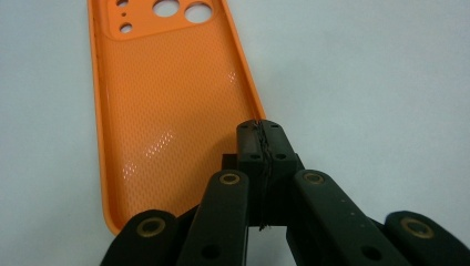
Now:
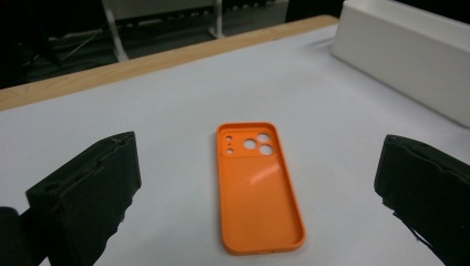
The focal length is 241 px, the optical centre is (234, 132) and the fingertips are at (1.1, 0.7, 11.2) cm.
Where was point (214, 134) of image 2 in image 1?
[89, 0]
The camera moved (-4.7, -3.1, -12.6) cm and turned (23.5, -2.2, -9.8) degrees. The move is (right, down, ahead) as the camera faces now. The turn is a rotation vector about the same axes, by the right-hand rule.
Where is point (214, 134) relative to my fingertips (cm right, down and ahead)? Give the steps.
Same point in image 1: (89, 0)
Lens distortion: small
With the camera's turn undone = (89, 0) rotated by (-23.5, 2.2, 9.8) degrees = (132, 93)
Disparity in x = 132 − 214 = -82 px
Pixels from centre = 132 − 234 = -102 px
Depth = (focal length × move right − pixels from centre × move ahead) / disparity = (241 × (-4.7) − (-102) × (-12.6)) / (-82) = (-1132.7 − 1285.2) / (-82) = -2417.9 / (-82) = 29.5 cm
Right of the camera = (x − centre x) × depth / focal length = (214 − 234) × 29.5 / 241 = -2.4 cm
Down from the camera = (y − centre y) × depth / focal length = (134 − 132) × 29.5 / 241 = 0.2 cm
From the fingertips = (right, down, depth) − fingertips = (-2.4, 0.2, 29.5) − (1.1, 0.7, 11.2) = (-3.5, -0.5, 18.3) cm
Between the fingers? no
